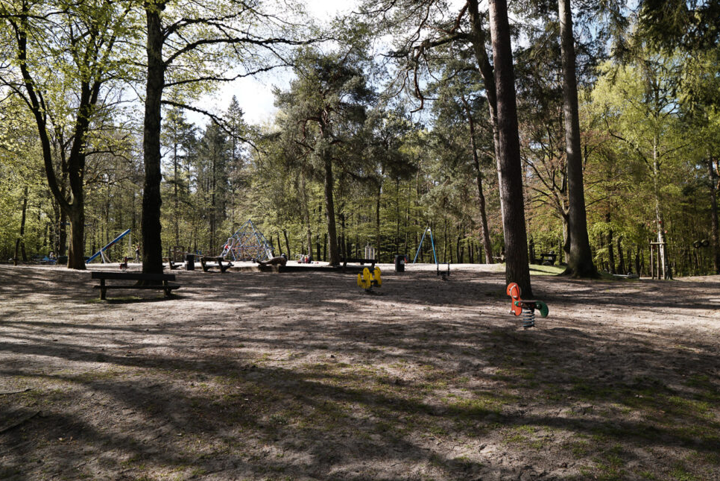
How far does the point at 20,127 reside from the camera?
68.9 ft

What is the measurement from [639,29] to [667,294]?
6916mm

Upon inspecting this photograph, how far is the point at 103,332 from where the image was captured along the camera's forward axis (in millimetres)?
6568

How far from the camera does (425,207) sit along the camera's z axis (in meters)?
33.6

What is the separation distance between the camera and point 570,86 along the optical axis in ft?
42.4

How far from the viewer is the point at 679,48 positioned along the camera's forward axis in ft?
29.7

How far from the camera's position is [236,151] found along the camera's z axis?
53.1m

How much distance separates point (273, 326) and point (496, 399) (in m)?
4.09

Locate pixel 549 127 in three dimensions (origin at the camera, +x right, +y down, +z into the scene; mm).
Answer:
(8808, -5226, 18455)

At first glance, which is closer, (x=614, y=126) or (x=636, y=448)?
(x=636, y=448)

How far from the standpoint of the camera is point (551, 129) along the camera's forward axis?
759 inches

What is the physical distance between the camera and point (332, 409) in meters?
3.91

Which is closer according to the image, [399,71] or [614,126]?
[399,71]

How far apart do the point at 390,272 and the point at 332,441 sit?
54.0ft

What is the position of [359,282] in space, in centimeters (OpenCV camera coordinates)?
(-1, 119, 1152)

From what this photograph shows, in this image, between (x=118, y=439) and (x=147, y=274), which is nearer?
(x=118, y=439)

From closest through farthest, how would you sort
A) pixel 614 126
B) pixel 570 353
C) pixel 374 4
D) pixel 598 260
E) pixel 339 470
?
pixel 339 470 → pixel 570 353 → pixel 374 4 → pixel 614 126 → pixel 598 260

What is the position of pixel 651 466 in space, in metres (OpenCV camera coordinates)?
(2.07, 1.60, 2.84)

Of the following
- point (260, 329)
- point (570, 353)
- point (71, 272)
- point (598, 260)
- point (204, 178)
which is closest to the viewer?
point (570, 353)

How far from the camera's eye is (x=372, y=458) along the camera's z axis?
3.08 metres

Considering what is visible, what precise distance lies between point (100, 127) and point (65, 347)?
17.1 metres

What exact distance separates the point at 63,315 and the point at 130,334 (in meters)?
2.65

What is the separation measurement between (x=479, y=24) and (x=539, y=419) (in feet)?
43.0
